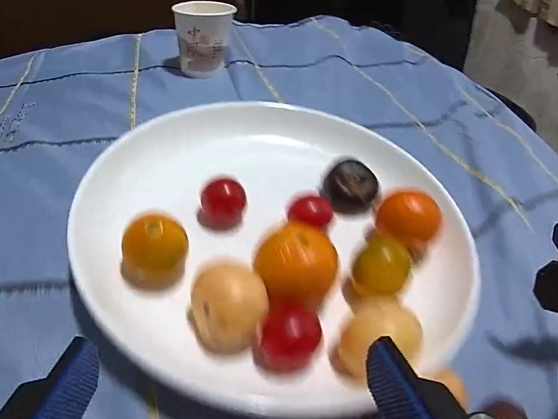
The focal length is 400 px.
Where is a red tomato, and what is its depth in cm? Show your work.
Position in the image: (292, 333)
Edge pixels: (272, 371), (304, 307)
Apparent size = sqrt((304 - 272)^2 + (371 - 307)^2) = 72 px
Physical size ≈ 3.3 cm
Depth = focal length * physical size / apparent size = 400 * 3.3 / 72 = 18.3 cm
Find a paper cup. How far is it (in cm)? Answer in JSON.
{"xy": [203, 21], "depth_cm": 38.6}
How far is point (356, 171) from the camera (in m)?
0.274
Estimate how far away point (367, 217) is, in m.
0.277
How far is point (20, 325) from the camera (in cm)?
20.5
